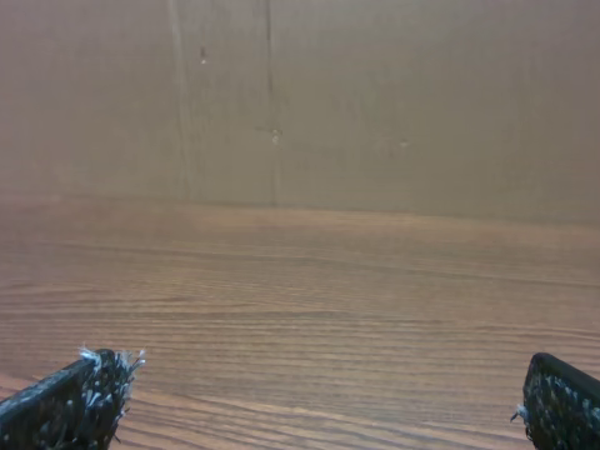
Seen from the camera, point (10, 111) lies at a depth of 689 mm.
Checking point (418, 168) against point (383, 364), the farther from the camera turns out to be point (418, 168).
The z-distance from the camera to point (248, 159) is 639 mm.
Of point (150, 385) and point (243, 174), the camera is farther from point (243, 174).
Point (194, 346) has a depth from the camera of 373 mm.
